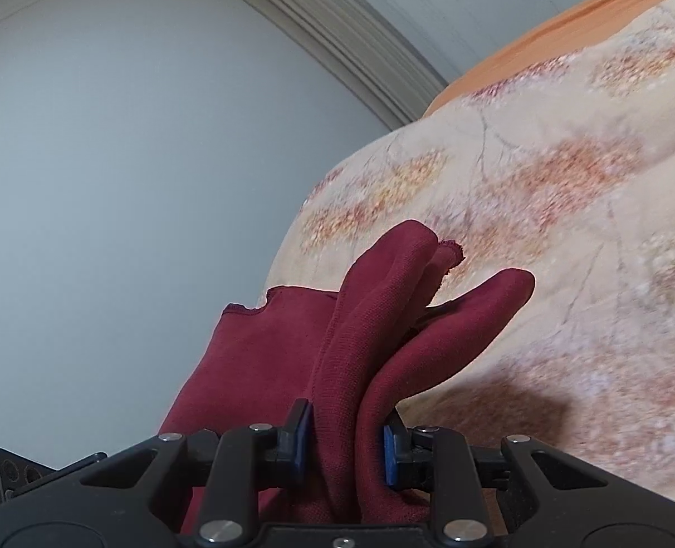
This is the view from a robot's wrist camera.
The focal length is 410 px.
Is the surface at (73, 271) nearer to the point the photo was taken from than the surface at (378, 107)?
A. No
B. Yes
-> B
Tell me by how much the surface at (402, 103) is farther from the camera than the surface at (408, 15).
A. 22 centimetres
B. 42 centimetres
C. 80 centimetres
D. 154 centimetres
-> B
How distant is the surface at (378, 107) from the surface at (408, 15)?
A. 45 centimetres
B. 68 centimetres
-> B
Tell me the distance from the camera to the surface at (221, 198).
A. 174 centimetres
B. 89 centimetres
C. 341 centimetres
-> A
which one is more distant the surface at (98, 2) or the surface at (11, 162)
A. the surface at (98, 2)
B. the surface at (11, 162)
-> A
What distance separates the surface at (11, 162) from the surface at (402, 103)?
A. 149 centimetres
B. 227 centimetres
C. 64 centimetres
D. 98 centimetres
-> B
